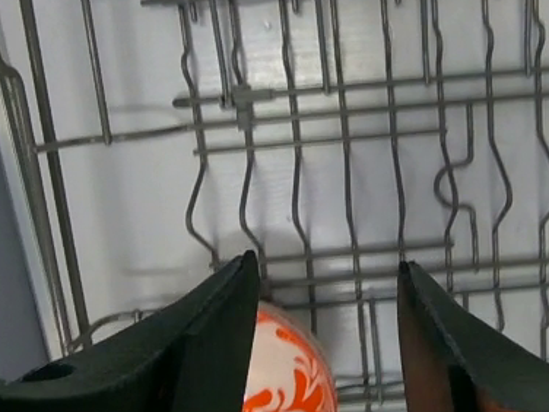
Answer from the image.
### Determine whether pixel (27, 301) is positioned farther from the camera than pixel (465, 376). (yes/no)
Yes.

### Would you say pixel (200, 168) sits under 50 centimeters away from the camera? (yes/no)
Yes.

### Pixel (250, 310) vs pixel (213, 113): is the first one nearer the camera? (yes/no)
Yes.

### Pixel (72, 88) is how far from the camera, in centimetres? Tell me briefly.
The depth is 35.8 centimeters.

### Judge whether pixel (424, 382) lies more than 20 centimeters away from the camera. (yes/no)
No.

### Find the distance between pixel (72, 88) and pixel (200, 168). (in centimetres) Tell me briefly.
Around 9.0 centimeters.

